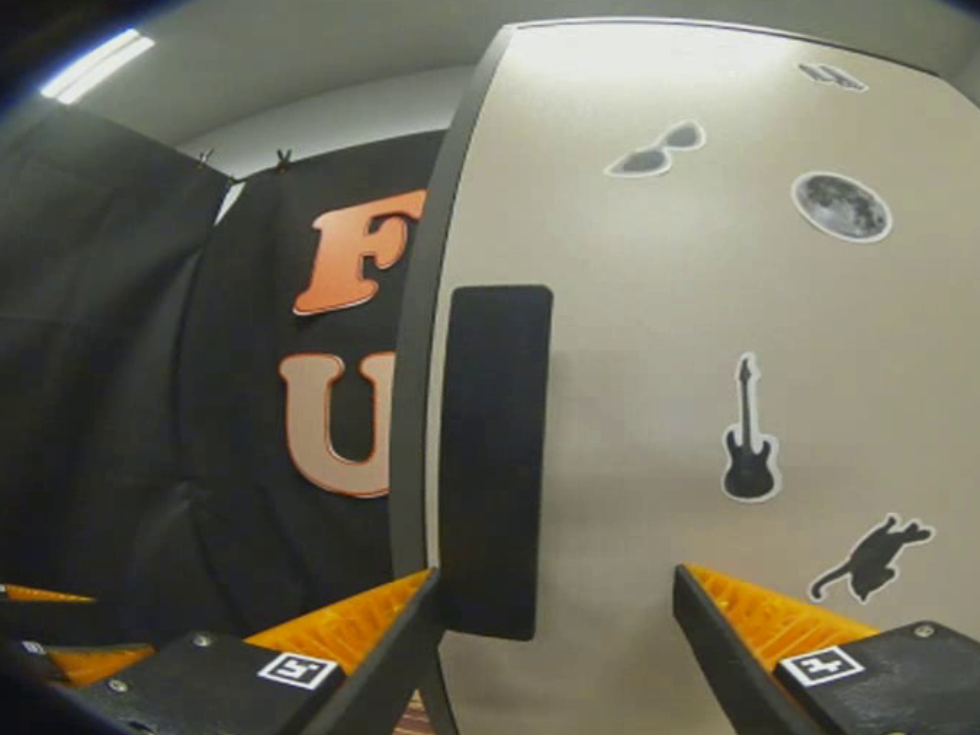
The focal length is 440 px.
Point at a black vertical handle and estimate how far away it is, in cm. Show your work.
Location: (492, 459)
Opposite edges: (438, 459), (543, 464)
Apparent span = √((543 - 438)² + (464 - 459)²) = 105 px
Actual span ≈ 3.6 cm
Distance from the camera = focal length · actual span / apparent span = 440 · 3.6 / 105 = 15.1 cm
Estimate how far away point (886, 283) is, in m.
0.164
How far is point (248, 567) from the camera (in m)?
0.708
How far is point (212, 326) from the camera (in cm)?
63.3
